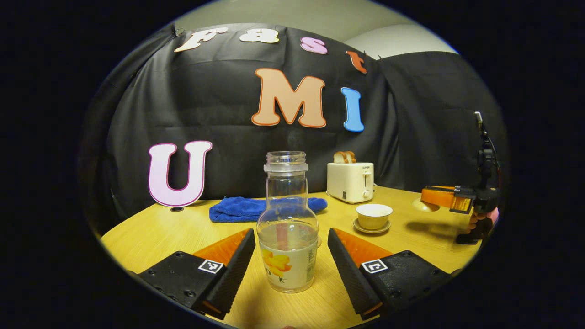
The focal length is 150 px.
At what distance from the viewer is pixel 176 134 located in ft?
1.687

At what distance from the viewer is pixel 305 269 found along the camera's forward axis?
0.114 metres

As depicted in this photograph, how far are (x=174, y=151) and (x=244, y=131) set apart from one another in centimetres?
36.1

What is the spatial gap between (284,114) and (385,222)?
0.621m

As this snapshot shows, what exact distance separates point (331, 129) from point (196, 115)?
0.701 metres

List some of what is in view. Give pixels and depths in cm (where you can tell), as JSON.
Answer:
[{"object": "clear water bottle", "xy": [287, 228]}, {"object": "uncovered teacup", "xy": [374, 215], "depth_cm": 29.4}, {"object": "wooden table", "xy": [151, 233]}]

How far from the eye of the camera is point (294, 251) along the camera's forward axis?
108mm

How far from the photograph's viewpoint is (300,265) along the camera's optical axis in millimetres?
111

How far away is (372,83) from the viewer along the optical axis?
87.8 cm

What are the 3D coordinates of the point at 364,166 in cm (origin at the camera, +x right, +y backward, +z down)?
(28.0, -52.7, -0.5)

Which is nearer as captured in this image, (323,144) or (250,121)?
(250,121)

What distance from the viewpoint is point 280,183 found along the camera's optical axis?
0.122 m

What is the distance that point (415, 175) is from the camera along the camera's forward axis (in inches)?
31.19

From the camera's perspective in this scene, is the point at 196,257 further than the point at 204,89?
No

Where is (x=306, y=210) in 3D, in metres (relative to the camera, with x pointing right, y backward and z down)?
(0.013, -0.128, 0.046)

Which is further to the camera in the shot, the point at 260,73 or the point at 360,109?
the point at 360,109

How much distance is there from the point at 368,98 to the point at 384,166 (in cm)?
56.8

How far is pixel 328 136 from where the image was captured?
76.4 cm
